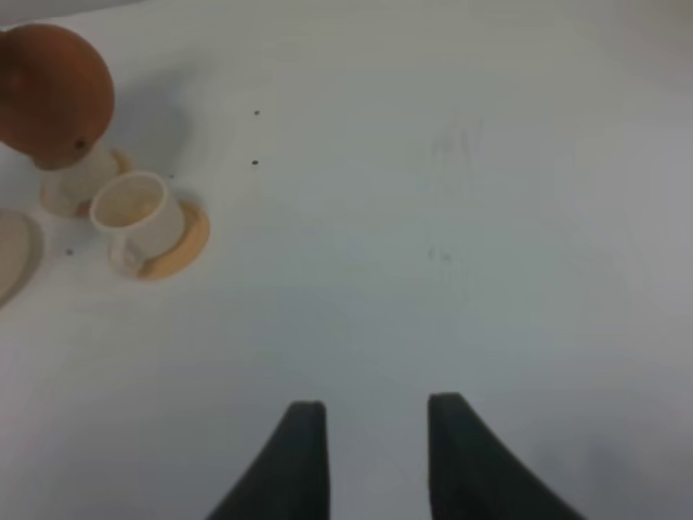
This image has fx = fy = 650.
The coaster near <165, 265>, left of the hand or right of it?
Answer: left
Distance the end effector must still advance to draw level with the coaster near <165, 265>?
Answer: 340 mm
